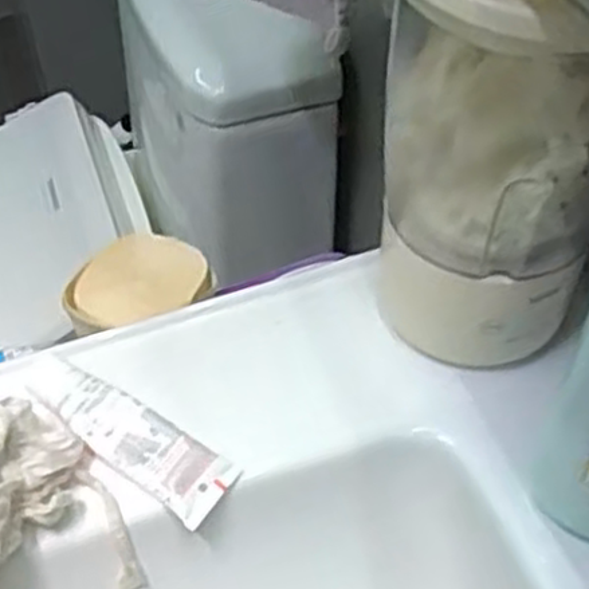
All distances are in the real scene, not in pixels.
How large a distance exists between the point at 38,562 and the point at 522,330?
0.301 metres

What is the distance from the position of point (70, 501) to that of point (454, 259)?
249 mm

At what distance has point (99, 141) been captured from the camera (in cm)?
120.6

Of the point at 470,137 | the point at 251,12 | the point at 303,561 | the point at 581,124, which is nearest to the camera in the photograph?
the point at 581,124

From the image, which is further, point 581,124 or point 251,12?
point 251,12

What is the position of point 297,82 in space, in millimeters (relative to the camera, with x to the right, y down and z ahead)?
(0, -193, 878)

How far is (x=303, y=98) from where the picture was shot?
891 millimetres

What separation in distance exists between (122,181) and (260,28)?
400 millimetres

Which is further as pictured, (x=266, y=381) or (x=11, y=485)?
(x=266, y=381)

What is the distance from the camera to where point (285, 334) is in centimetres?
60.2

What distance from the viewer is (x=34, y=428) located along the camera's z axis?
0.519 metres

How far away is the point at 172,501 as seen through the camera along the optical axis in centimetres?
51.9

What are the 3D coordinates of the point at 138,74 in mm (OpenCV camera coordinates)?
(-181, -252, 1088)

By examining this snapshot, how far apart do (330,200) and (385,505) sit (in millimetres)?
507

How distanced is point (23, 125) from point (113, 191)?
0.490ft

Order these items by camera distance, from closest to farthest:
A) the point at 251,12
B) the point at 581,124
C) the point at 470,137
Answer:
the point at 581,124 < the point at 470,137 < the point at 251,12

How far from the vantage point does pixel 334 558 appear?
1.871ft

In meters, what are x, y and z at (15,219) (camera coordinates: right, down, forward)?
(-0.361, -0.097, 1.199)

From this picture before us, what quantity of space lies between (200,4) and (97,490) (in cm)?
58.0

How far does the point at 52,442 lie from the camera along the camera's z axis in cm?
51.7

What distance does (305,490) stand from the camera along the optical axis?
0.557 meters

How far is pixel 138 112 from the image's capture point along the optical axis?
3.665ft

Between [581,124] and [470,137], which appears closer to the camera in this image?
[581,124]
